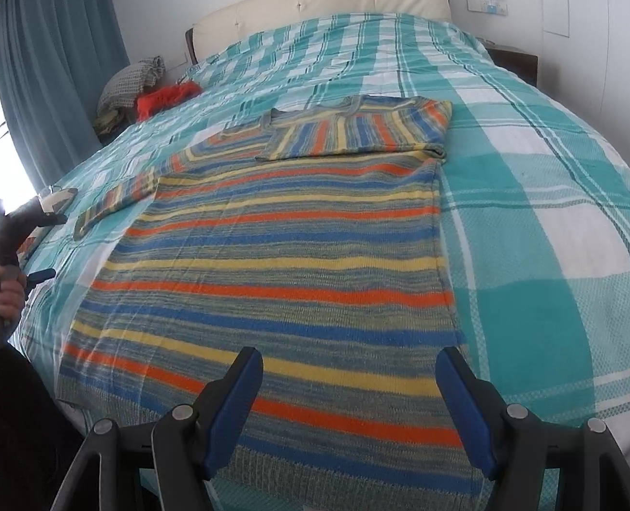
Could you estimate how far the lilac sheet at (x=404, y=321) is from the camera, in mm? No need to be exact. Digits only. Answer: Not in the image.
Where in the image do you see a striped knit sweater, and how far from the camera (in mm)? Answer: (x=275, y=275), 214 mm
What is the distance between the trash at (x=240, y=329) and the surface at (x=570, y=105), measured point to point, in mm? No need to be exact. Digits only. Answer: Not in frame.
